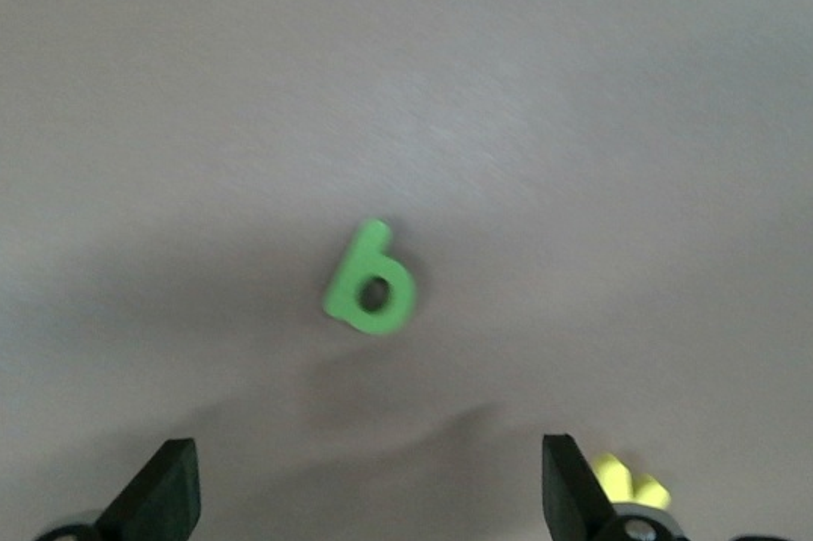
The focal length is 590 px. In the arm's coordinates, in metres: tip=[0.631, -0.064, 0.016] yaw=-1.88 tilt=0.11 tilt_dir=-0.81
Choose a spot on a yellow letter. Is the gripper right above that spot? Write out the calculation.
Yellow letter: pixel (626, 481)
Going straight down, the gripper lands at: (371, 420)
Offset right in the image: about 0.080 m
Offset up in the image: about -0.021 m
Image right, in the arm's axes = (cos(yaw), sin(yaw)) = (cos(-1.88), sin(-1.88)) = (-0.304, -0.953)
Image up, in the arm's axes = (-sin(yaw), cos(yaw)) = (0.953, -0.304)
Move = offset right * image right + offset up * image up = 0.080 * (-0.304, -0.953) + (-0.021) * (0.953, -0.304) = (-0.044, -0.070) m
Target = tip + move = (0.631, -0.064) + (-0.044, -0.070) = (0.587, -0.134) m
Length of the move = sqrt((-0.044)^2 + (-0.070)^2) = 0.083 m
Lined up (within 0.02 m)? 0.083 >= 0.02, so no
